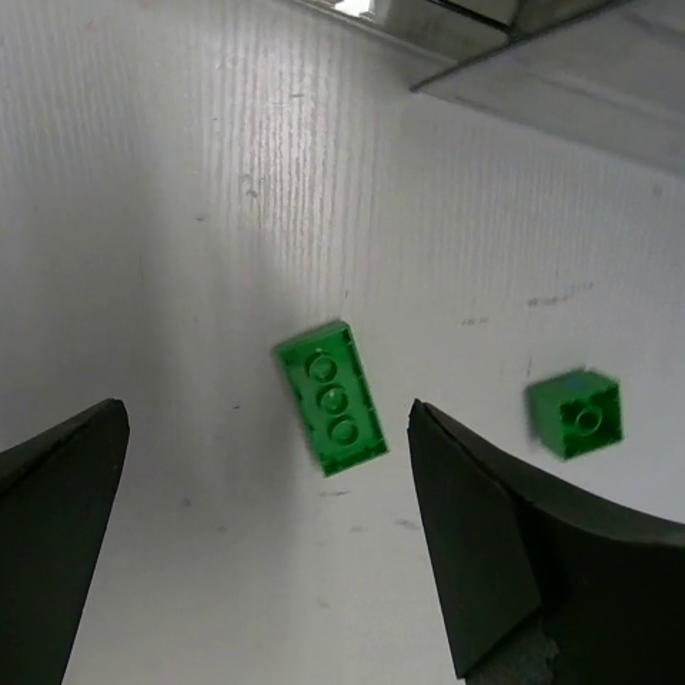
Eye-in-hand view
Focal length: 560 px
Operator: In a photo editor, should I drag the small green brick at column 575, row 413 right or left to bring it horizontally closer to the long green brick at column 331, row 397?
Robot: left
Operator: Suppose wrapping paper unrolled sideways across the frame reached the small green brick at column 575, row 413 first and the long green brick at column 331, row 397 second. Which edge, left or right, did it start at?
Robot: right
